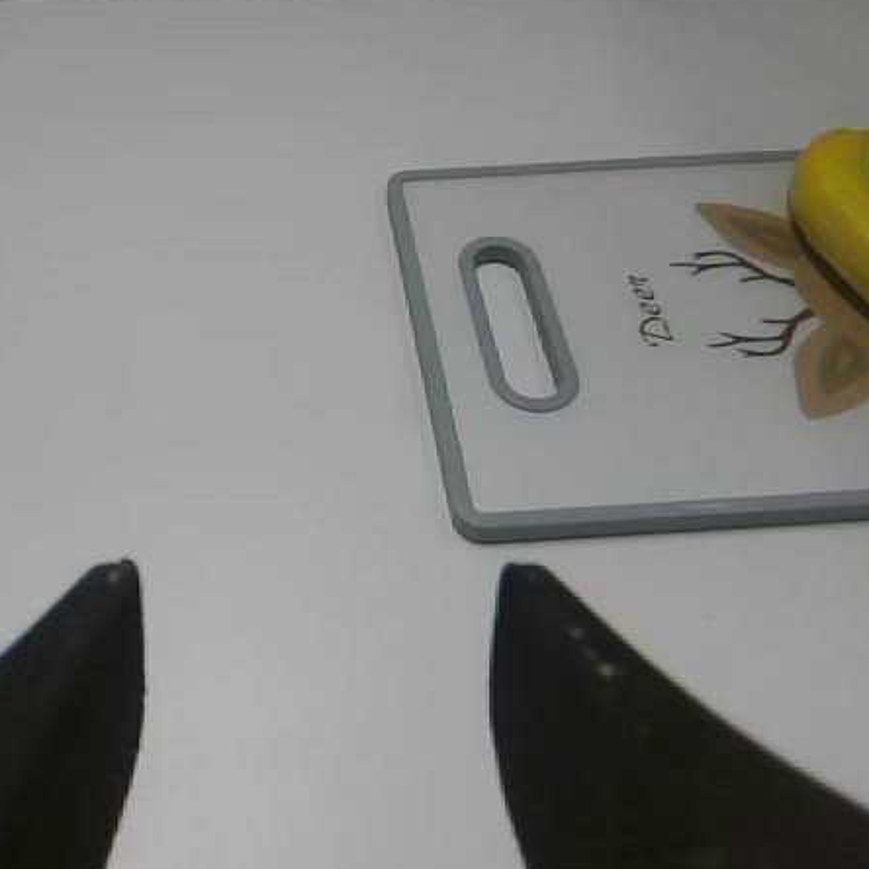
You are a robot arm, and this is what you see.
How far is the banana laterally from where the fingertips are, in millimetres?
253 to the right
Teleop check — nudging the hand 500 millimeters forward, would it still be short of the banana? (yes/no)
no
